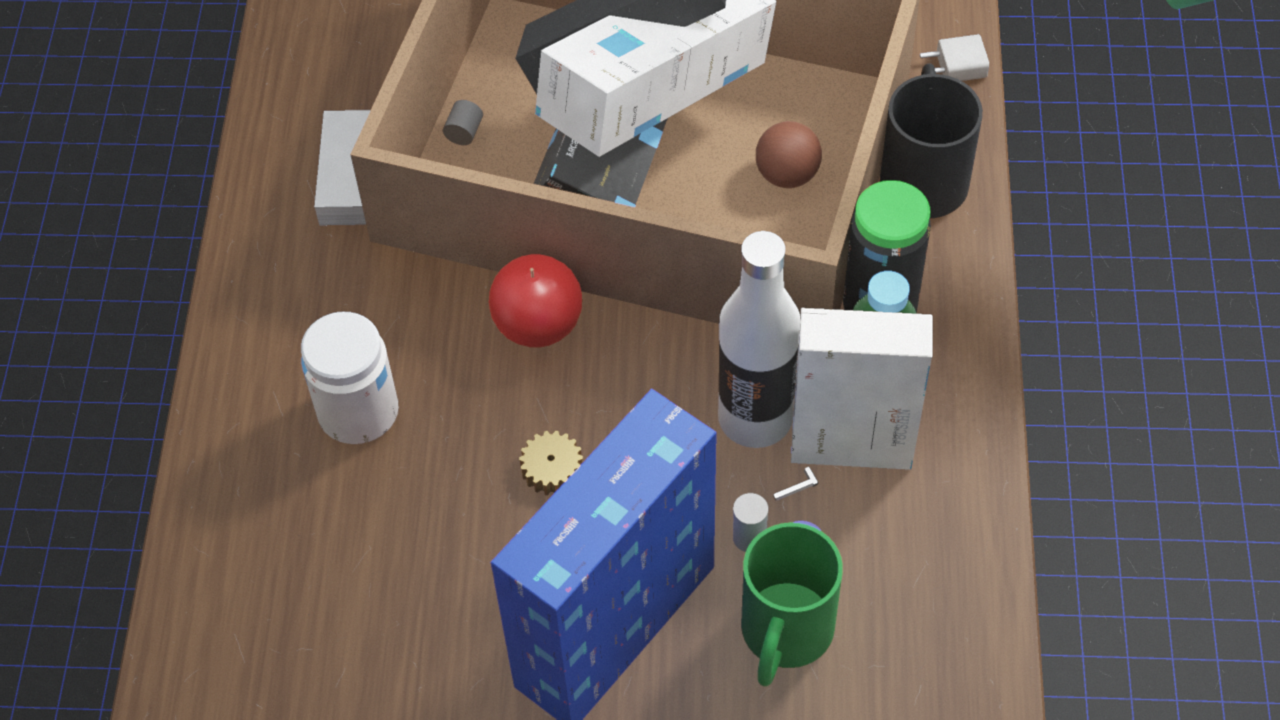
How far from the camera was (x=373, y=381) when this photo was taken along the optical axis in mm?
1583

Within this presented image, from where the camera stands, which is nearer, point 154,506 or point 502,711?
point 502,711

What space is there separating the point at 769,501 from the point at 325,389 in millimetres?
354

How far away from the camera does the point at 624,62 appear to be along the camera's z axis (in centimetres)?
163.3

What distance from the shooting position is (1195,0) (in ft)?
5.055

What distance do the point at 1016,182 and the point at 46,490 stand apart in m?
1.292

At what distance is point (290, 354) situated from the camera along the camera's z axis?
5.565ft

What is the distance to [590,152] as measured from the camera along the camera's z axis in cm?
168.5

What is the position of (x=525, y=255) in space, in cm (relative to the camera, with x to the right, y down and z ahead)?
(-9.4, -8.6, 170.2)

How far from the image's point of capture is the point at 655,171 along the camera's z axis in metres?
1.784

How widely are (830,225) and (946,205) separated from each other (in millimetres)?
99

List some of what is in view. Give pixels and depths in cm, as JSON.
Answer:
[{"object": "gear", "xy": [549, 461], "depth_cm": 161.7}, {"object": "hex key", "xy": [798, 487], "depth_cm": 161.3}]

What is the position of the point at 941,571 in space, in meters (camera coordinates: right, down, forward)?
(0.230, 0.162, 1.578)

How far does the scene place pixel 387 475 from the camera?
1.633 meters

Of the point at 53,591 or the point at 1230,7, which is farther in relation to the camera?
the point at 1230,7

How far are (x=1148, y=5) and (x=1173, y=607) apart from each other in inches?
36.33

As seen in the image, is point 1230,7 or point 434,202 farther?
point 1230,7

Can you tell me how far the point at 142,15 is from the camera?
9.525ft
